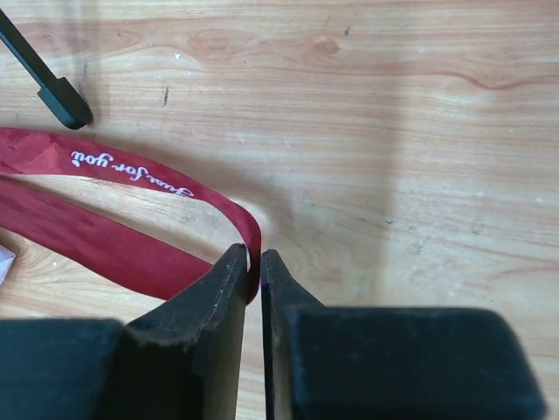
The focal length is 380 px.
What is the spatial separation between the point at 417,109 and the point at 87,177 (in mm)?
150

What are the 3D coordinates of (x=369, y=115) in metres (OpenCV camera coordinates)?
(0.034, -0.036, 0.143)

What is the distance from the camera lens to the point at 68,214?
0.180m

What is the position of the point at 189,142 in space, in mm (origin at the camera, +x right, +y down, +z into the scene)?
(-39, -30, 163)

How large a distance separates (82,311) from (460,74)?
0.667ft

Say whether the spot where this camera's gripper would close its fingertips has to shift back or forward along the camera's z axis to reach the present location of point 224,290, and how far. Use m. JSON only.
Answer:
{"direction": "back", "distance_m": 0.050}

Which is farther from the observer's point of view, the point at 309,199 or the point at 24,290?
the point at 24,290

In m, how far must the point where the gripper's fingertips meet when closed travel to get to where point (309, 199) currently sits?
0.032

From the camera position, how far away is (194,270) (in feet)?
0.554

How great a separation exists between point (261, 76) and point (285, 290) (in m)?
0.093

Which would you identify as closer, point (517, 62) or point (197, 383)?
point (197, 383)

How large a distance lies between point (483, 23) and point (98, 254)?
18.6 cm

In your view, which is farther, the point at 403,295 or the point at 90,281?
the point at 90,281

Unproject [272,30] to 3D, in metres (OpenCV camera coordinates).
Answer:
(-0.003, -0.071, 0.147)

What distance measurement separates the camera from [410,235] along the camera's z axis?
146 mm

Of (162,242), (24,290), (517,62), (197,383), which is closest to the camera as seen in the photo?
(197,383)

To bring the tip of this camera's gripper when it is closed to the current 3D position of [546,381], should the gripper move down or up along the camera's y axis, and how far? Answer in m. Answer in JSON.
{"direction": "down", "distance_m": 0.047}

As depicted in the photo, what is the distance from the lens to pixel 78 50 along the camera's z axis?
17.0 cm

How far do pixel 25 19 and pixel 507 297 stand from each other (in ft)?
0.799

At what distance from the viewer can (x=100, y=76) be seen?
0.554 feet

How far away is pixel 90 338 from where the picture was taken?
35mm

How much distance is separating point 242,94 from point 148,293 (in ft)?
0.334

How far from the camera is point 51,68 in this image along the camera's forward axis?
0.175 metres

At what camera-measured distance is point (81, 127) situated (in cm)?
16.7

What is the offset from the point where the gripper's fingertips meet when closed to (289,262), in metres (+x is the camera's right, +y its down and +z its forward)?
(0.015, 0.005, 0.011)

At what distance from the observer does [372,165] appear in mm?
146

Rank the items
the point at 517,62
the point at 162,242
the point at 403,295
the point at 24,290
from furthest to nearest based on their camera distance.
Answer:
1. the point at 24,290
2. the point at 162,242
3. the point at 403,295
4. the point at 517,62
